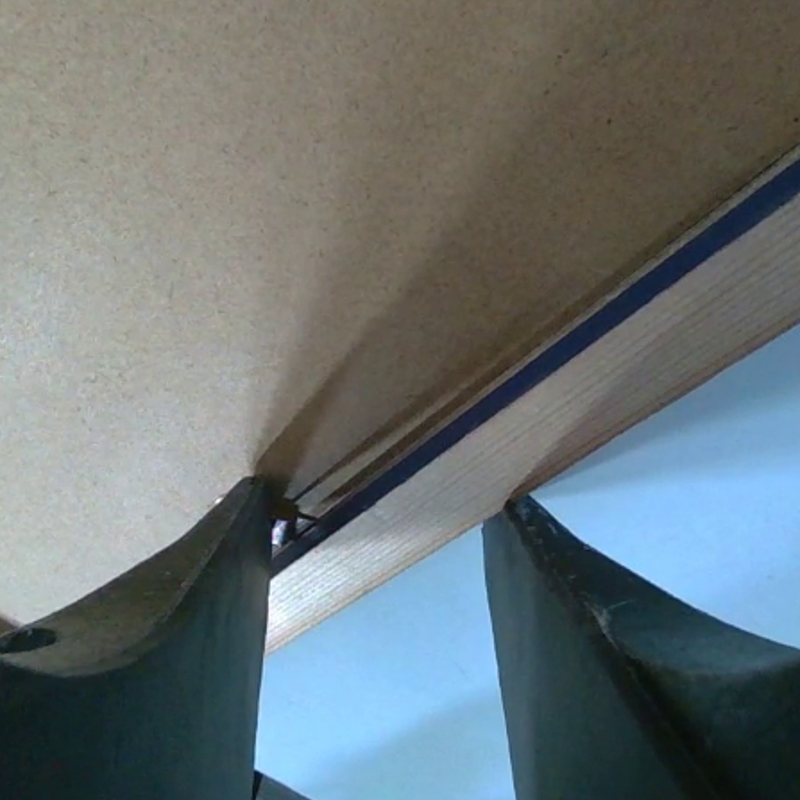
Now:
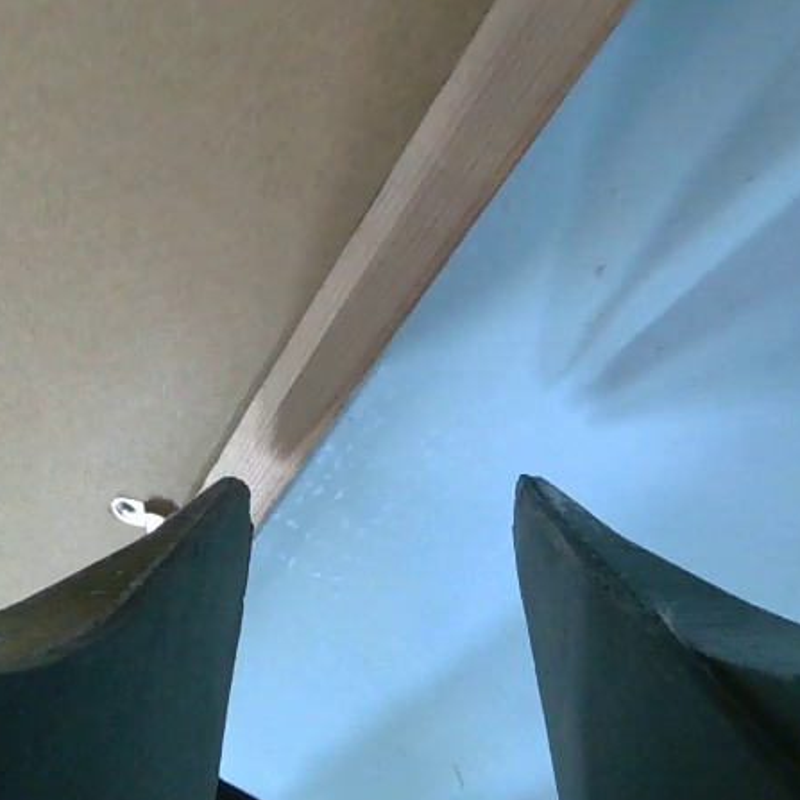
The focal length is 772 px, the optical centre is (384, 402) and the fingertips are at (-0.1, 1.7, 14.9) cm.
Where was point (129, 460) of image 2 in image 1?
[251, 454]
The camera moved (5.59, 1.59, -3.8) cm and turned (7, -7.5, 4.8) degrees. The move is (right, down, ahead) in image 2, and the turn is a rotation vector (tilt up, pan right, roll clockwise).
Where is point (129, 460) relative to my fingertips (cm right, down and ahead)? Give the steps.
Same point in image 1: (251, 454)
Lens distortion: small
Corrected for the turn = (251, 454) rotated by (-7, 7.5, -4.8) degrees = (361, 556)
Shift in x = 361 - 129 = 232 px
Pixels from centre = 361 - 384 = -23 px
Depth = (focal length · move right - pixels from centre · move ahead) / shift = (772 · 5.59 - (-23) · (-3.8)) / 232 = (4315.48 - 87.4) / 232 = 4228.08 / 232 = 18.2 cm
Right of the camera = (x - centre x) · depth / focal length = (129 - 384) · 18.2 / 772 = -6.0 cm
Down from the camera = (y - centre y) · depth / focal length = (460 - 402) · 18.2 / 772 = 1.4 cm
Offset = (right, down, depth) - fingertips = (-6.0, 1.4, 18.2) - (-0.1, 1.7, 14.9) = (-5.9, -0.3, 3.3) cm
Is that point where the fingertips would close? no
